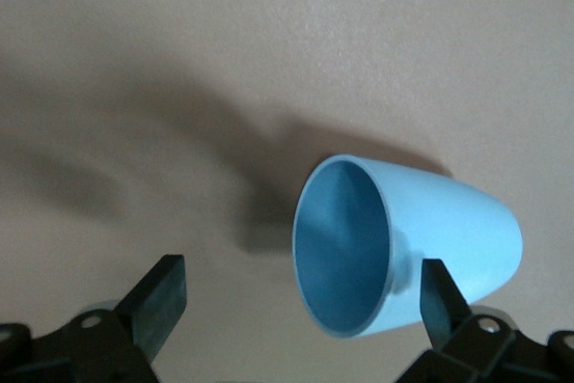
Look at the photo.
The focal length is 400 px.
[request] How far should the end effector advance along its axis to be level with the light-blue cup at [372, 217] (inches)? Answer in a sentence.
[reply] The light-blue cup at [372, 217] lies ahead of the gripper tips, along the gripper axis, by 2.3 in.
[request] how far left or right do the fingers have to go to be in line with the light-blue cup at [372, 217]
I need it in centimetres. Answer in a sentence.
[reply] I need to move sideways to line up with the light-blue cup at [372, 217], and the move is 3.3 cm right.
